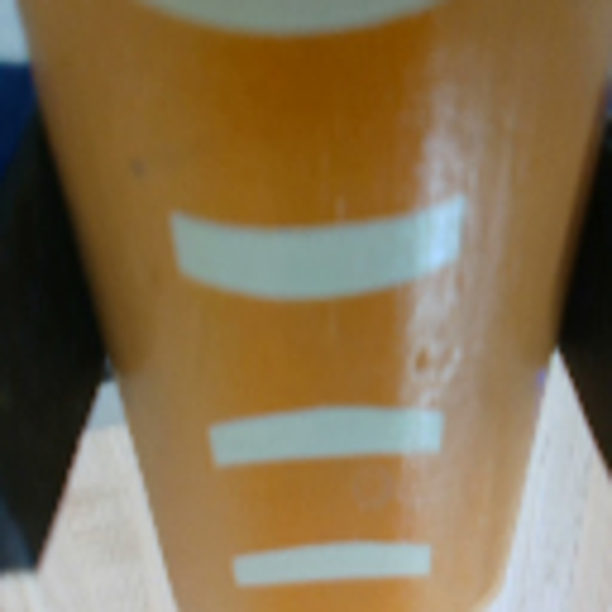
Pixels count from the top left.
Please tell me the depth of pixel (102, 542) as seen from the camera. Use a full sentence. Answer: The camera is separated from pixel (102, 542) by 31.1 centimeters.
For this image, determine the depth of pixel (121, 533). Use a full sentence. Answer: From the viewpoint of this photo, pixel (121, 533) is 31.0 centimeters away.
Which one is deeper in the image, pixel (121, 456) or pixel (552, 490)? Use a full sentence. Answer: Depth comparison of pixel (552, 490) and pixel (121, 456): the farther is pixel (552, 490).
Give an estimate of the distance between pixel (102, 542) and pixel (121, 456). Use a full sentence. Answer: Measured in 3D, the distance from pixel (102, 542) to pixel (121, 456) is 4.6 centimeters.
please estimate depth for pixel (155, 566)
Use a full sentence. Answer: Pixel (155, 566) appears at a camera distance of 32.3 centimeters.
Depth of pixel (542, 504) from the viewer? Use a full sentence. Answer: In camera coordinates, pixel (542, 504) has a depth of 35.2 centimeters.
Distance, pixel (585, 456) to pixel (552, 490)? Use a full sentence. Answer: The 3D distance between pixel (585, 456) and pixel (552, 490) comes to 2.4 centimeters.
